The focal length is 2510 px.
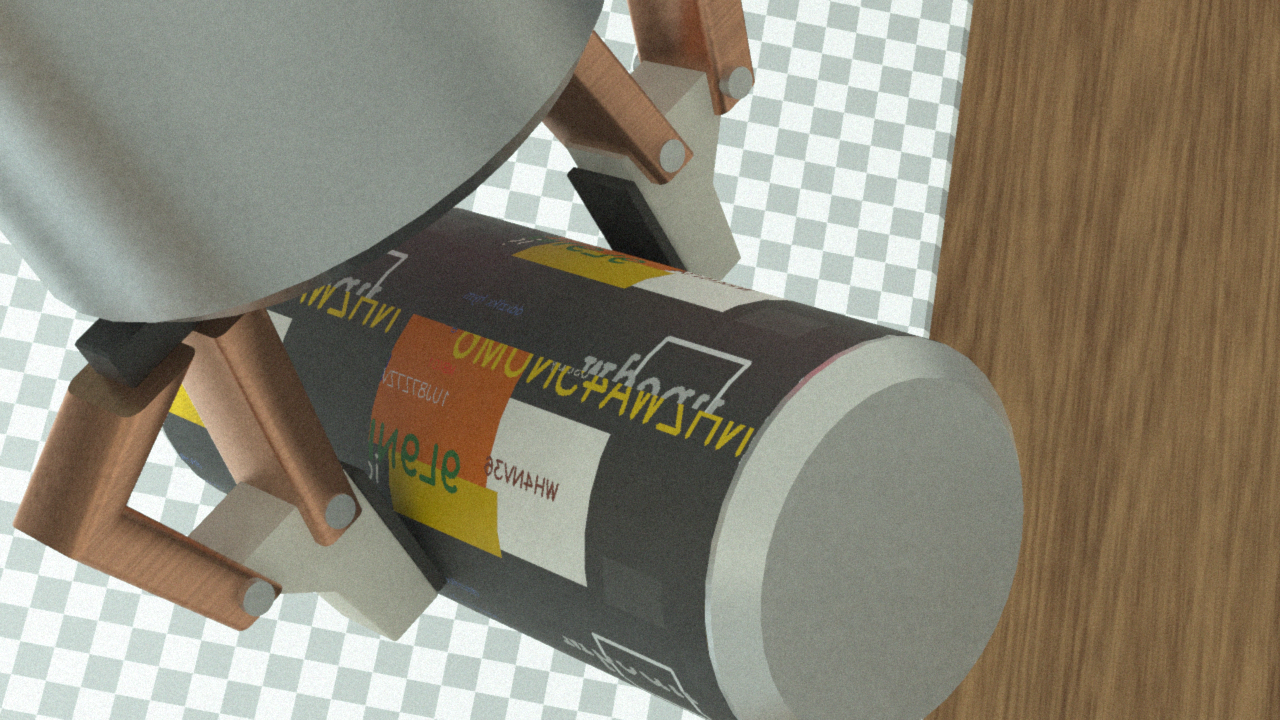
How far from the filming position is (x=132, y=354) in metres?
0.296

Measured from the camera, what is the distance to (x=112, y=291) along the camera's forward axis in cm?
28.5

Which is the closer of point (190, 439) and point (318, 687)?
point (190, 439)

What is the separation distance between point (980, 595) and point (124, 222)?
11.4cm

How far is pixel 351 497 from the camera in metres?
0.315

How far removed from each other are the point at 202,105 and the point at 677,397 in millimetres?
68

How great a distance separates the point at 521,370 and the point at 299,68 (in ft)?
0.210

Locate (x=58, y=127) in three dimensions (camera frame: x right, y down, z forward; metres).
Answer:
(-0.062, -0.025, 0.266)

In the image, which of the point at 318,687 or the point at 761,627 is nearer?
the point at 761,627

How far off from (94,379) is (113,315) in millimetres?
17

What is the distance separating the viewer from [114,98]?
0.262m

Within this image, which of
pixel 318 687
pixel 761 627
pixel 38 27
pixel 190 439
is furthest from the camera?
pixel 318 687

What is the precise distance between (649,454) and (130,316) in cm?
6.2

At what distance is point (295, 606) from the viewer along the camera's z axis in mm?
637

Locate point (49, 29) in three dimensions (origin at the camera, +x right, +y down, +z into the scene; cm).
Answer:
(-6.0, -3.4, 25.6)

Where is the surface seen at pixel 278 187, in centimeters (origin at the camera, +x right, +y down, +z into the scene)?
(-3.9, -1.9, 27.0)

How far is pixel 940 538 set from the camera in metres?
0.302

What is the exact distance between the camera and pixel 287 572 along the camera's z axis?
1.033ft

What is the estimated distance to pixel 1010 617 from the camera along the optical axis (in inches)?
54.49

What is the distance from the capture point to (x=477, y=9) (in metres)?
0.273

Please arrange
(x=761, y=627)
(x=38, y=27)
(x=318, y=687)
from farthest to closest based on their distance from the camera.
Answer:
(x=318, y=687) > (x=761, y=627) > (x=38, y=27)
